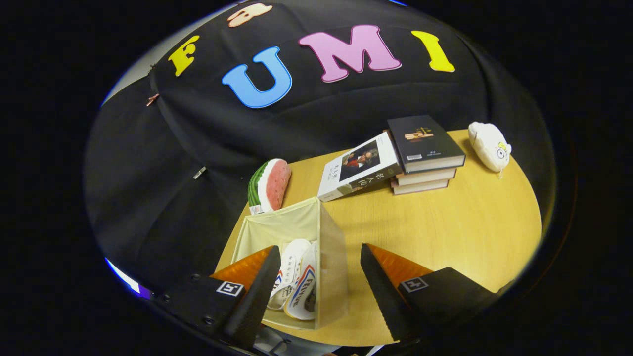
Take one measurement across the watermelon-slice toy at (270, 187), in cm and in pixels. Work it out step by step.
Physical span ≈ 15.0 cm
Edges: (249, 181), (285, 192)
Span in the image = √((285 - 249)² + (192 - 181)²) = 38 px
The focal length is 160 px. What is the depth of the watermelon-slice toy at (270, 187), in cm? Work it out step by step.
Depth = focal length · physical span / span in the image = 160 · 15.0 / 38 = 63.2 cm
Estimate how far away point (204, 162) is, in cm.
92.1
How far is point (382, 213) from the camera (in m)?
0.421
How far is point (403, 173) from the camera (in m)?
0.380
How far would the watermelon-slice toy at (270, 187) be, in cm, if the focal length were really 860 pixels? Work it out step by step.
Depth = focal length · physical span / span in the image = 860 · 15.0 / 38 = 339.5 cm
